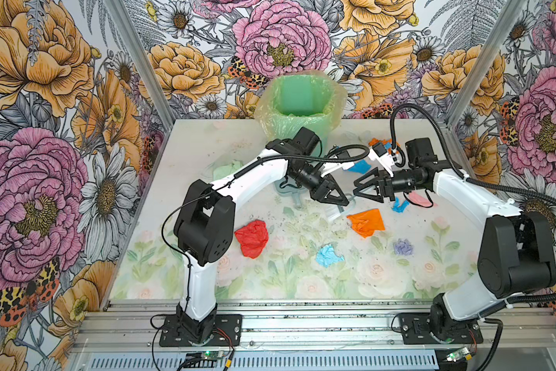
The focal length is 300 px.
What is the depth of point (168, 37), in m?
0.973
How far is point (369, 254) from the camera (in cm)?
88.6
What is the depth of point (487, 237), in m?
0.486
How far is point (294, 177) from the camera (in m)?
0.752
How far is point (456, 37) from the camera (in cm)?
99.7
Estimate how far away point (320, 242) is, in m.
0.905
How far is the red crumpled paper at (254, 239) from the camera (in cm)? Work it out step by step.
Edge pixels: (240, 245), (268, 233)
Actual size ≈ 8.7 cm
Size in the image = √((268 - 240)² + (245 - 233)²) = 30 px
Depth = focal length · actual size / size in the image = 300 · 8.7 / 30 = 87.0 cm
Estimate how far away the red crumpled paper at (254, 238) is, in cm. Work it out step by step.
Edge pixels: (247, 223), (260, 253)
Actual size ≈ 9.7 cm
Size in the image = √((260 - 247)² + (253 - 223)²) = 33 px
Depth = focal length · actual size / size in the image = 300 · 9.7 / 33 = 88.2 cm
